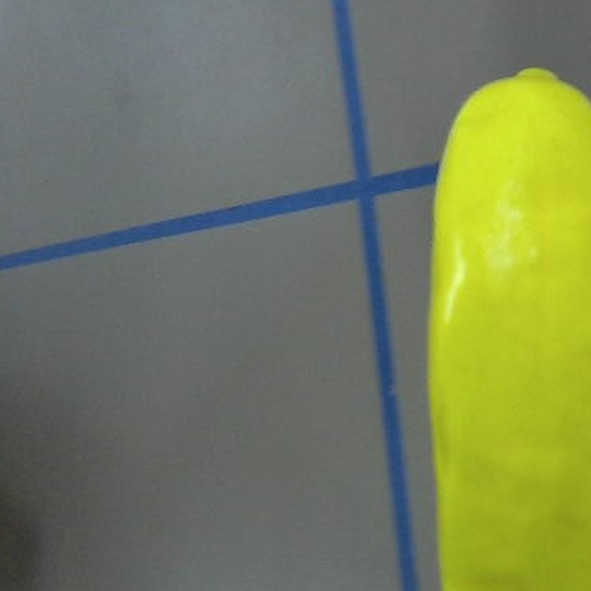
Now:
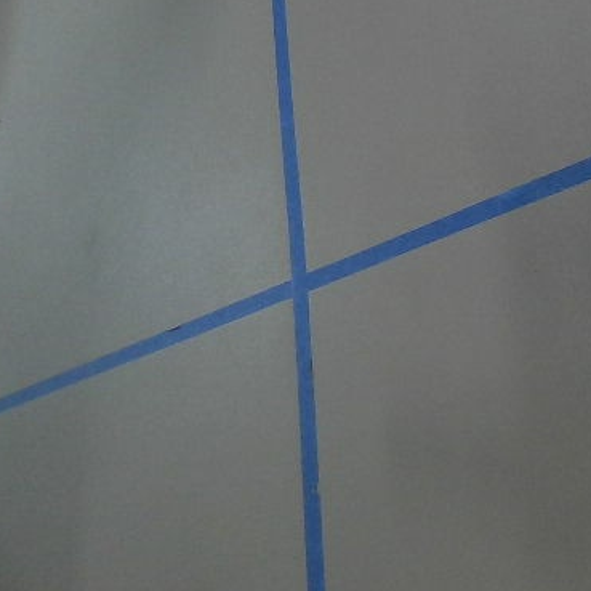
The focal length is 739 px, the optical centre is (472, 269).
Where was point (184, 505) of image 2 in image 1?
[170, 399]
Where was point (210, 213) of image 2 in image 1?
[179, 116]
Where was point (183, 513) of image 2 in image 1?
[169, 405]
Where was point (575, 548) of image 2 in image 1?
hidden
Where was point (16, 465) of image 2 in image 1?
[4, 327]
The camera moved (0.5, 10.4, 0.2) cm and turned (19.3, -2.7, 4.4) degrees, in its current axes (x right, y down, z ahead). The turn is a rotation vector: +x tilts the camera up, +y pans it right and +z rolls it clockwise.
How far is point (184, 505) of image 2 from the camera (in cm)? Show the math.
Match in image 1: (170, 399)
Lens distortion: small
With the camera's turn undone = (170, 399) rotated by (-19.3, 2.7, -4.4) degrees = (195, 703)
Disparity in y = 703 - 505 = 198 px
Pixels from centre = 703 - 269 = 434 px
Depth = (focal length * move down - pixels from centre * move ahead) / disparity = (739 * 10.4 - 434 * 0.2) / 198 = (7685.6 - 86.8) / 198 = 7598.8 / 198 = 38.4 cm
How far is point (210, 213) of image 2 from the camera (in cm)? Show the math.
Match in image 1: (179, 116)
Lens distortion: small
With the camera's turn undone = (179, 116) rotated by (-19.3, 2.7, -4.4) degrees = (220, 389)
Disparity in y = 389 - 213 = 176 px
Pixels from centre = 389 - 269 = 120 px
Depth = (focal length * move down - pixels from centre * move ahead) / disparity = (739 * 10.4 - 120 * 0.2) / 176 = (7685.6 - 24) / 176 = 7661.6 / 176 = 43.5 cm
